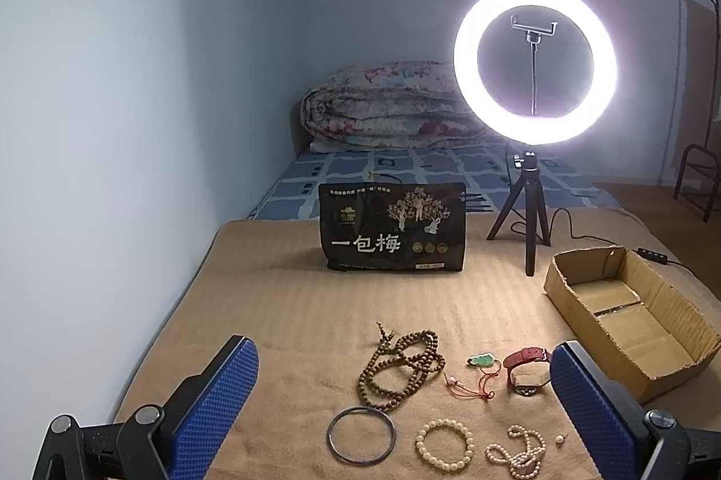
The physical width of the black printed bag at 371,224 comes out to 5.6 inches.
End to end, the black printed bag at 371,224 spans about 9.2 inches.
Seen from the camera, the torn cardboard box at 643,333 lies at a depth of 16.3 inches.
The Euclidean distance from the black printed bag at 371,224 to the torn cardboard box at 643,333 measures 17.9 inches.
